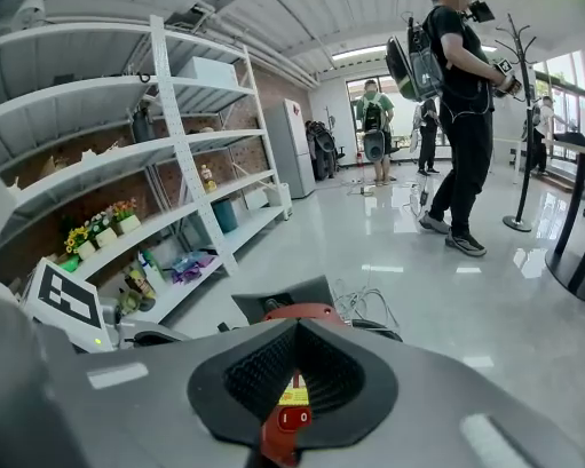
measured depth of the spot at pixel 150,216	112 centimetres.
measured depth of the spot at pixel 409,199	175 centimetres.
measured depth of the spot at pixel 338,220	167 centimetres.
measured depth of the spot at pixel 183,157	89 centimetres.
